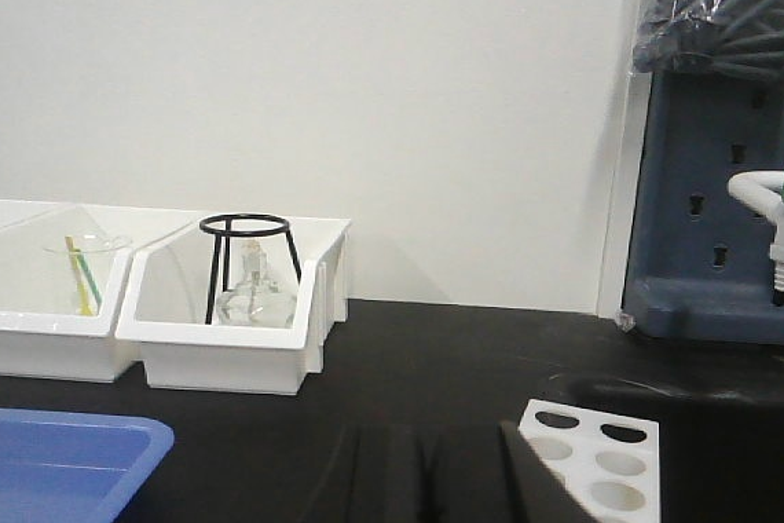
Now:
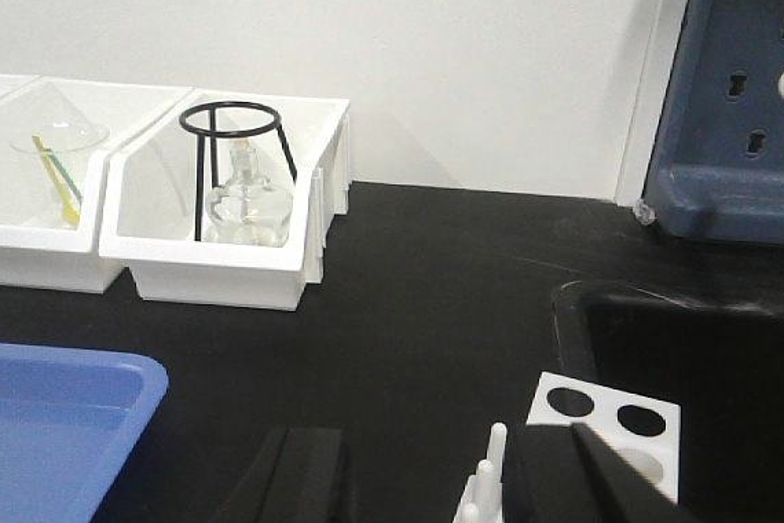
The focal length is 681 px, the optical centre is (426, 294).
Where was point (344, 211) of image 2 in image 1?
[343, 318]
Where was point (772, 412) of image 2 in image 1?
[765, 499]
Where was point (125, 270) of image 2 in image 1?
[137, 363]
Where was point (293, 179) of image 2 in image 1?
[298, 280]
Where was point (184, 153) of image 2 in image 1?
[199, 263]
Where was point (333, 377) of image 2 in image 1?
[331, 448]
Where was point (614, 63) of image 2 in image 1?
[586, 190]
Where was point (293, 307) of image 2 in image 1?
[294, 392]
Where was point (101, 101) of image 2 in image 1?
[125, 223]
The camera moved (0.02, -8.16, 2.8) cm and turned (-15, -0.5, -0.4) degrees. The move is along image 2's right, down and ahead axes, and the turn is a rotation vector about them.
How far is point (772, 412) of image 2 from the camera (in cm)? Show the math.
Same point in image 1: (765, 499)
Lens distortion: small
With the camera's turn undone = (765, 499) rotated by (15, 0.5, 0.4) degrees = (757, 318)
Disparity in y = 318 − 412 = -94 px
Pixels from centre = 318 − 294 = 24 px
Depth = (focal length × move down − pixels from centre × move ahead) ÷ disparity = (681 × (-8.16) − 24 × 2.8) ÷ (-94) = (-5556.96 − 67.2) ÷ (-94) = -5624.16 ÷ (-94) = 59.8 cm
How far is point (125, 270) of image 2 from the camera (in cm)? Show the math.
Same point in image 1: (137, 363)
Lens distortion: small
With the camera's turn undone = (137, 363) rotated by (15, 0.5, 0.4) degrees = (142, 182)
Disparity in y = 182 − 270 = -88 px
Pixels from centre = 182 − 294 = -112 px
Depth = (focal length × move down − pixels from centre × move ahead) ÷ disparity = (681 × (-8.16) − (-112) × 2.8) ÷ (-88) = (-5556.96 − (-313.6)) ÷ (-88) = -5243.36 ÷ (-88) = 59.6 cm
